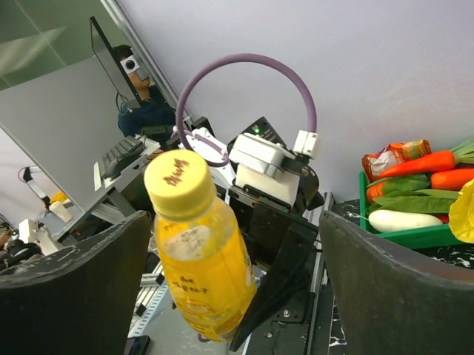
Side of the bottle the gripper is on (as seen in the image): right
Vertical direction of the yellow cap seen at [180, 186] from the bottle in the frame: up
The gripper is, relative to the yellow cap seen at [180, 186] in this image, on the right.
